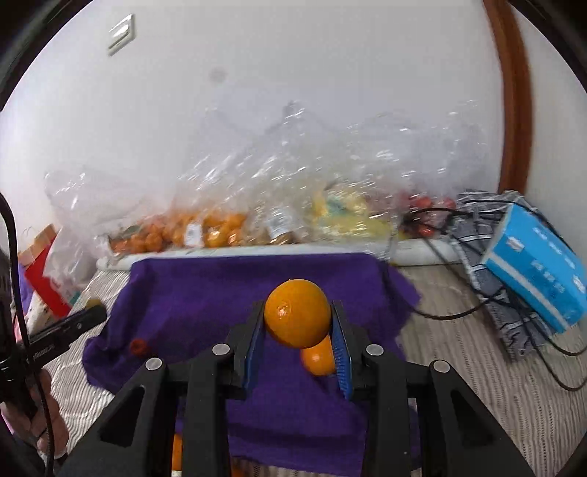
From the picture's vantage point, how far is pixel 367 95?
293mm

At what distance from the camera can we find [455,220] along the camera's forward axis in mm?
251

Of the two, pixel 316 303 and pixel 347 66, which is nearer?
pixel 316 303

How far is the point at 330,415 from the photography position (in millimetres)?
139

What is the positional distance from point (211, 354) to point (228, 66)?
40.5 cm

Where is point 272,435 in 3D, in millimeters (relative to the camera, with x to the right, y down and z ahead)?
(-19, 144, 132)

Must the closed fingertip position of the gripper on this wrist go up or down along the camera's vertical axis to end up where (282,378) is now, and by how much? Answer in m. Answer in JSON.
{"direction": "down", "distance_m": 0.075}

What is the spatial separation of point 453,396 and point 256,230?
300mm

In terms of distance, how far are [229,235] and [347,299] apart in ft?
0.692

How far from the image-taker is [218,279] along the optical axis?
280 millimetres

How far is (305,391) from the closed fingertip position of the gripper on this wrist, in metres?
0.086

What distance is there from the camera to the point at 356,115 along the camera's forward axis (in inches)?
12.47

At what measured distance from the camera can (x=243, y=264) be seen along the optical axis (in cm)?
27.2

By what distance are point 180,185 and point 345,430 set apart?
1.355 ft

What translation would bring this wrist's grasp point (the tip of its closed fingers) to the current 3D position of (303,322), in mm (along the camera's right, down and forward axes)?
(2, -4, -32)

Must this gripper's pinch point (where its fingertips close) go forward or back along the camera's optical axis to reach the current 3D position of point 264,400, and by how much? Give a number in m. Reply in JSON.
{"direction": "forward", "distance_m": 0.030}

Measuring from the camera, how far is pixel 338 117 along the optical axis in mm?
320

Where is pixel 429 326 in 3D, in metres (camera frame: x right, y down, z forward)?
(0.133, 0.077, 0.191)

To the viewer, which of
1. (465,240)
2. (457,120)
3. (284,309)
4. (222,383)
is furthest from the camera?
(457,120)

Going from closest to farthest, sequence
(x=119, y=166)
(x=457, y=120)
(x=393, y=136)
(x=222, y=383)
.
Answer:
(x=222, y=383), (x=393, y=136), (x=457, y=120), (x=119, y=166)

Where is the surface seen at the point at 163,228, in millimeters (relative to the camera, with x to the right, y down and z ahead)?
(-273, -44, 400)

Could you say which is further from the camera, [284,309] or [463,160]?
[463,160]

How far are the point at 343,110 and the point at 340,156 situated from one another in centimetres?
10.5

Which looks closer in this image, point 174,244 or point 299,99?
point 299,99

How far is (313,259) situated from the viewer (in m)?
0.253

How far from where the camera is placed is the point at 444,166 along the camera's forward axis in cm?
28.2

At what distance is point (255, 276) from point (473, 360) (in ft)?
0.855
